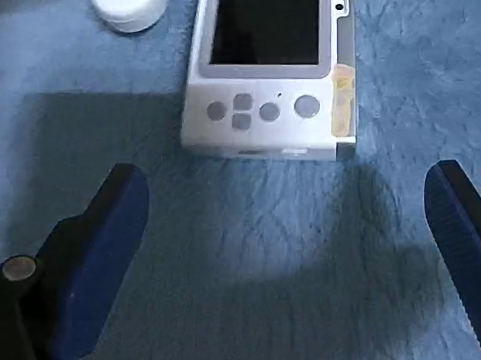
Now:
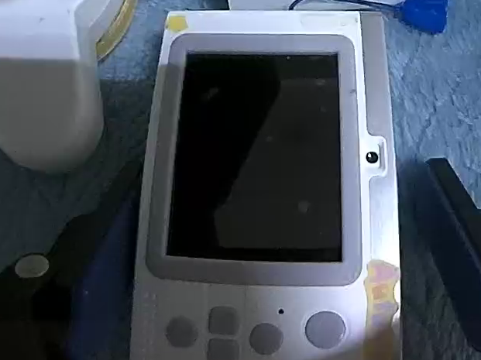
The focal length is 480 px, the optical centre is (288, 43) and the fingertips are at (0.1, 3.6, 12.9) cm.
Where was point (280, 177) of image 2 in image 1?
[281, 18]
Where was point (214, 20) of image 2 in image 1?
out of view
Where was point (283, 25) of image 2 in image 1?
out of view
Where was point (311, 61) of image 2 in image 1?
out of view
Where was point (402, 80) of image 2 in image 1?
out of view
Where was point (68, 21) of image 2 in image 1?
out of view
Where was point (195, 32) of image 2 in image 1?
out of view
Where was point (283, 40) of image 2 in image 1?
out of view
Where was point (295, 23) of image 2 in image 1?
out of view
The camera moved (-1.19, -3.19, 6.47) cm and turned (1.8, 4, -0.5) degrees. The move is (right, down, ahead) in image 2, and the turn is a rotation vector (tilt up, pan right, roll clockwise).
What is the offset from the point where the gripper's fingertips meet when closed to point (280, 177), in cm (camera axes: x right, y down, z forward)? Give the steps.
Same point in image 1: (281, 18)
Lens distortion: small
Corrected for the turn = (281, 18) rotated by (-1.8, -4, 0.5) degrees = (248, 33)
Parallax in y = 33 − 177 = -144 px
Pixels from centre = 33 − 43 = -10 px
Depth = (focal length × move down − pixels from centre × move ahead) ÷ parallax = (480 × (-3.19) − (-10) × 6.47) ÷ (-144) = (-1531.2 − (-64.7)) ÷ (-144) = -1466.5 ÷ (-144) = 10.2 cm
Right of the camera = (x − centre x) × depth ÷ focal length = (280 − 288) × 10.2 ÷ 480 = -0.2 cm
Down from the camera = (y − centre y) × depth ÷ focal length = (177 − 43) × 10.2 ÷ 480 = 2.8 cm
Offset = (right, down, depth) − fingertips = (-0.2, 2.8, 10.2) − (0.1, 3.6, 12.9) = (-0.3, -0.8, -2.7) cm
If I closed now, would that point be between the fingertips? maybe
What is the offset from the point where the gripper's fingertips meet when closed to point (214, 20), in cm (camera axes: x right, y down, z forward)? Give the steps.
Same point in image 1: out of view, so can't triangulate
Depth ≈ 11.7 cm
Right of the camera = (x − centre x) × depth ÷ focal length = (214 − 288) × 11.7 ÷ 480 = -1.8 cm
Down from the camera = (y − centre y) × depth ÷ focal length = (20 − 43) × 11.7 ÷ 480 = -0.6 cm
Offset = (right, down, depth) − fingertips = (-1.8, -0.6, 11.7) − (0.1, 3.6, 12.9) = (-1.9, -4.2, -1.2) cm
If I closed now, would that point be between the fingertips? no
